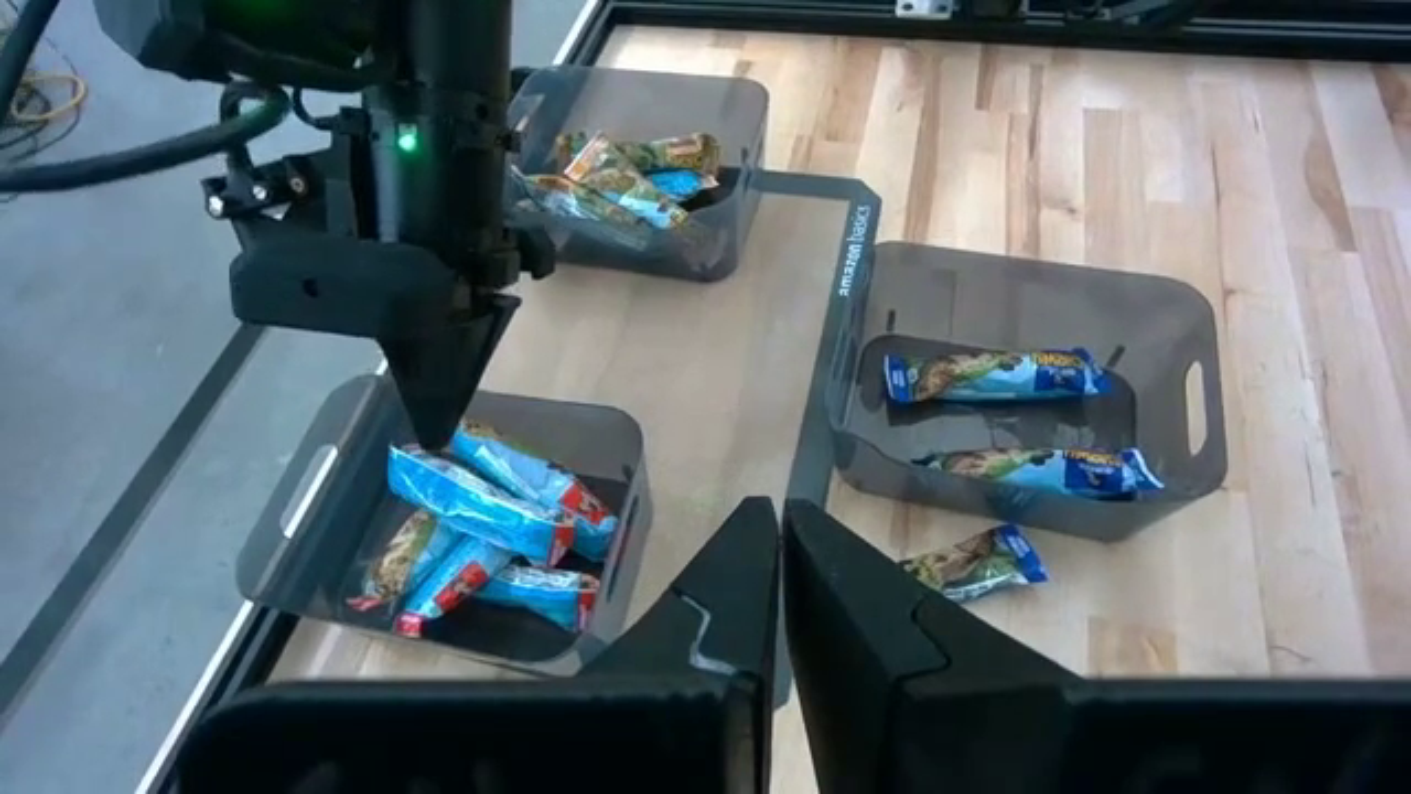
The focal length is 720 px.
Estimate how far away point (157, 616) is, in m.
1.329
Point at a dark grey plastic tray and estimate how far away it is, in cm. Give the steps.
Location: (942, 301)
Edge pixels: (1015, 522), (1049, 263)
Span in pixels = sqrt((1049 - 1015)^2 + (522 - 263)^2) = 261 px
Actual span: about 15.5 cm
Depth = focal length * actual span / span in pixels = 720 * 15.5 / 261 = 42.8 cm
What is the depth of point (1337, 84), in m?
0.573
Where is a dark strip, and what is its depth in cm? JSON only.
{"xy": [51, 625], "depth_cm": 134.2}
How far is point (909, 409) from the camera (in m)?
0.458
